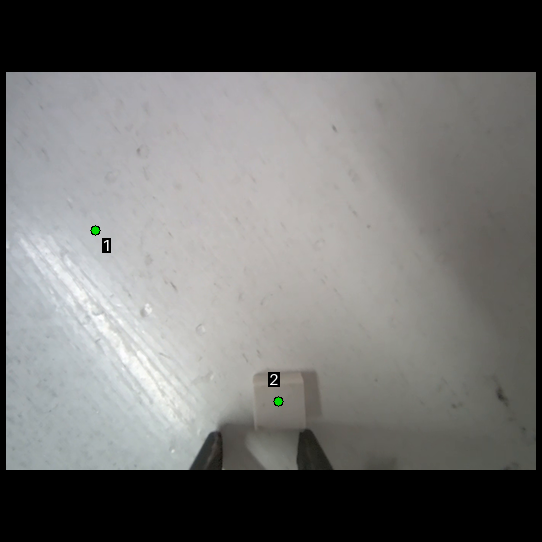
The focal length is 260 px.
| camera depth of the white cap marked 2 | 91 mm |
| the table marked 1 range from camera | 85 mm |
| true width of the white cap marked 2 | 18 mm |
